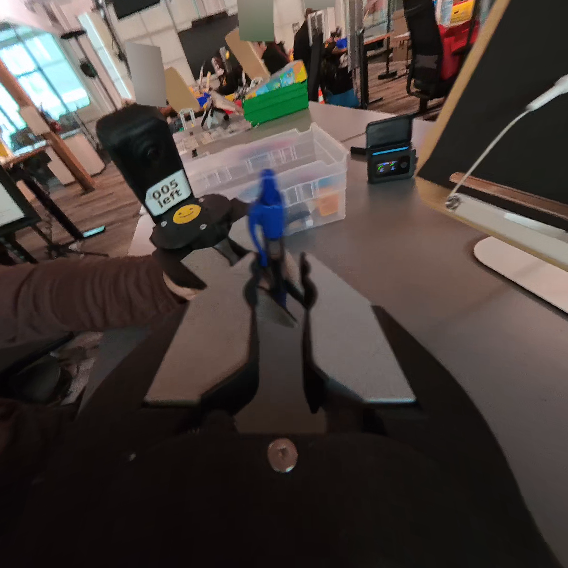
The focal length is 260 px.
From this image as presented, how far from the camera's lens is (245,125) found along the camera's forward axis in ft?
3.84

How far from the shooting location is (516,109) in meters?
0.19

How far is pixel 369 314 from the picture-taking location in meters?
0.09

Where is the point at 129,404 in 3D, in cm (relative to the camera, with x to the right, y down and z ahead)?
(-3.7, 2.9, 6.2)

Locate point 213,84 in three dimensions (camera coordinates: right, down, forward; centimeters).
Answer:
(-126.9, -360.2, 451.1)

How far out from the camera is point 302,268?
4.86 inches

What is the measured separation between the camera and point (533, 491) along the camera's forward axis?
0.15 m

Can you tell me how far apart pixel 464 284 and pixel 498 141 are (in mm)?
131

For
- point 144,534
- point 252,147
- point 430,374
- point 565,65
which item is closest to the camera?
point 144,534

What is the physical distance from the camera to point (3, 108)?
4.10m

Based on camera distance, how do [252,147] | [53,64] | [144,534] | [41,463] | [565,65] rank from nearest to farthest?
[144,534], [565,65], [41,463], [252,147], [53,64]

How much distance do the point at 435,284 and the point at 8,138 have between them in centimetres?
638.8

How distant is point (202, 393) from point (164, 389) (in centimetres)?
1.0

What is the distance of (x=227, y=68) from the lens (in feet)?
13.48

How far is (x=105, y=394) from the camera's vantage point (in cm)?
6.4

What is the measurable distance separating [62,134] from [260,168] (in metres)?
6.31

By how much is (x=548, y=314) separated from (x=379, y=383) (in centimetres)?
25.5

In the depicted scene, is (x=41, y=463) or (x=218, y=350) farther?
(x=41, y=463)

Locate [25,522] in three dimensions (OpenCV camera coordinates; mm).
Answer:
(-264, 243, 264)

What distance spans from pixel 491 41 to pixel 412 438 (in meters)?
0.31

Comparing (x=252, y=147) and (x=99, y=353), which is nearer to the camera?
(x=99, y=353)

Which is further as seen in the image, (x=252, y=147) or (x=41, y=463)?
(x=252, y=147)

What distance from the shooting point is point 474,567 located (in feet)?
0.13
